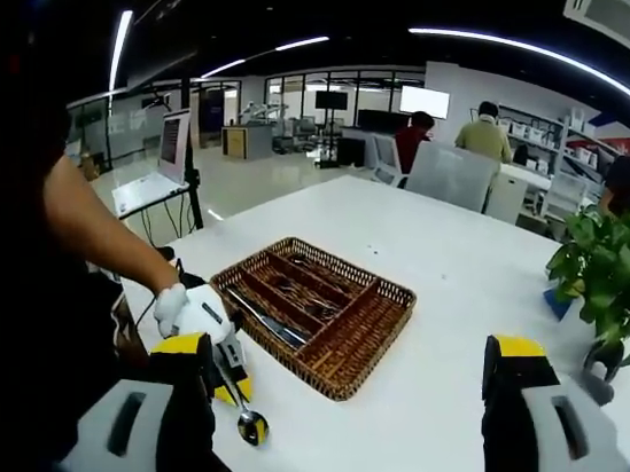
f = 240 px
Distance of the surface at (309, 432) relative to the surface at (496, 330)?
A. 0.598 m
B. 0.416 m
Answer: B
Check whether the distance from the camera to the surface at (496, 330) exceeds 0.6 m.
A. No
B. Yes
Answer: A
Work out whether the surface at (360, 76) or the surface at (311, 193) is the more distant one.
A. the surface at (360, 76)
B. the surface at (311, 193)
Answer: A
What is the depth value of the surface at (396, 107)?
A. 5.326 m
B. 3.576 m
Answer: A
Is the surface at (240, 128) further back in the scene than the surface at (450, 187)?
A. Yes
B. No
Answer: A
Where along the depth axis is the surface at (309, 432), counting from the camera?
A. 0.095 m
B. 0.156 m
C. 0.421 m
D. 0.256 m
Answer: D
How far is the surface at (240, 128) located from the surface at (360, 76)?
A. 3.510 m
B. 6.560 m
Answer: A
